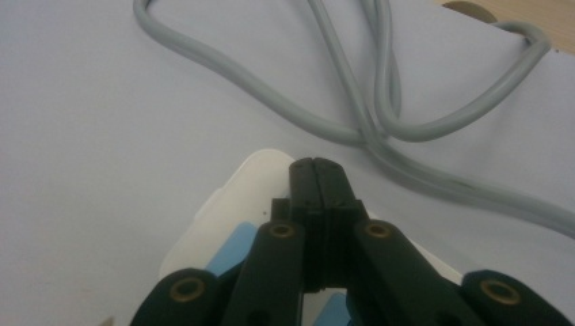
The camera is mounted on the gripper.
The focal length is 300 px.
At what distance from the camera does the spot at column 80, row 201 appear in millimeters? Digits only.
145
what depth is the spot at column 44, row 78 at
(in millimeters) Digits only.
167
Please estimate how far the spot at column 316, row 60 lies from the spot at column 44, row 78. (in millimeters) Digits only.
157
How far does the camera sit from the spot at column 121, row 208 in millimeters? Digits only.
144
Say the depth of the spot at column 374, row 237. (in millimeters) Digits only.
69
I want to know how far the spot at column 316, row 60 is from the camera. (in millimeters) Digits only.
173
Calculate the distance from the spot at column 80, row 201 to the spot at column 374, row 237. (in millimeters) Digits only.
144
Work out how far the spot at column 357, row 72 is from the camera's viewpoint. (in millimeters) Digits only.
168
